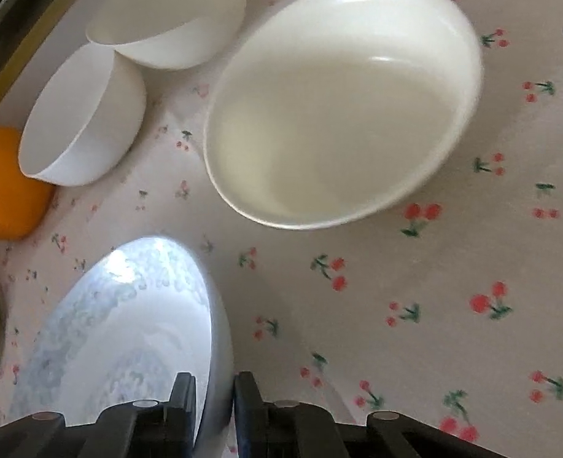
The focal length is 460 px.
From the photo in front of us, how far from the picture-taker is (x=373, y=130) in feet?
0.644

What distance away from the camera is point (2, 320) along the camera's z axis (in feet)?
1.039

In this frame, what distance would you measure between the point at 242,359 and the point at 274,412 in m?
0.097

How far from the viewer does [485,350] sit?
14.0 centimetres

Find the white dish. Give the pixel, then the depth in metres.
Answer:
(341,101), 0.212 metres

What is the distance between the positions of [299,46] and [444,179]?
0.285 ft

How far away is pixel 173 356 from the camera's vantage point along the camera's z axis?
0.160 metres

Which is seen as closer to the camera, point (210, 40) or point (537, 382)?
point (537, 382)

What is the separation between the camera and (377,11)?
0.174 meters

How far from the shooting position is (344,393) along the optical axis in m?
0.161

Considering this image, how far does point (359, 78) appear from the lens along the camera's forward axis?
0.672 ft

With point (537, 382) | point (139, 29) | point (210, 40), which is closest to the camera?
point (537, 382)

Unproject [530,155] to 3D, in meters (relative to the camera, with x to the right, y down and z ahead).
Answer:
(0.094, -0.029, 0.153)

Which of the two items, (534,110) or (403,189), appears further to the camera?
(534,110)

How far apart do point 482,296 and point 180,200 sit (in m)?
0.166

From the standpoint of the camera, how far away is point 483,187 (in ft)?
0.528

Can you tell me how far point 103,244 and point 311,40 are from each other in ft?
0.588

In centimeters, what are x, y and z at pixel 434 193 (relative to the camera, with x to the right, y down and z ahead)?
(6.0, -1.5, 17.2)
